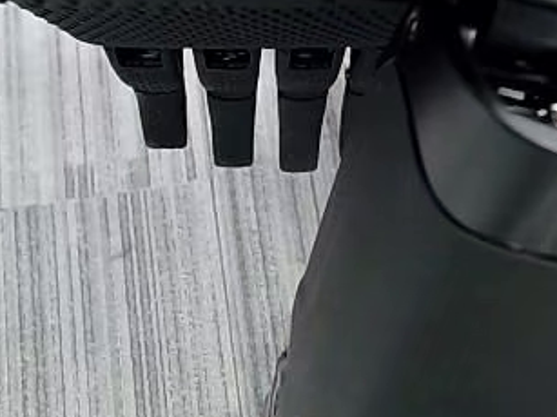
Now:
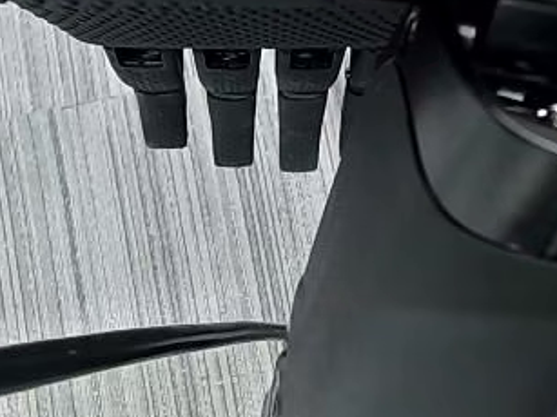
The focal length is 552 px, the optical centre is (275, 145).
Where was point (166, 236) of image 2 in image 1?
[40, 361]
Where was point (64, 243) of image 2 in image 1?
out of view
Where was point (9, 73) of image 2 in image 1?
out of view
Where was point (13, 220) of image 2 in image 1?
out of view
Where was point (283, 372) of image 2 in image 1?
on the gripper
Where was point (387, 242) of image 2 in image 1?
on the gripper
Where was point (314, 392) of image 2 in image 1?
on the gripper
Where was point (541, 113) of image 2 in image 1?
on the gripper
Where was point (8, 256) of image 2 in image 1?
out of view
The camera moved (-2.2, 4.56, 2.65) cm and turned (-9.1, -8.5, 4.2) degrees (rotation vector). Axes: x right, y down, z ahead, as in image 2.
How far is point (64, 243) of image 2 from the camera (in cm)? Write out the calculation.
Same point in image 1: out of view, so can't triangulate
Depth by eye ≈ 67.5 cm
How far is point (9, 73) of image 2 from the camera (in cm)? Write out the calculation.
Same point in image 1: out of view, so can't triangulate
Depth by eye ≈ 70.5 cm
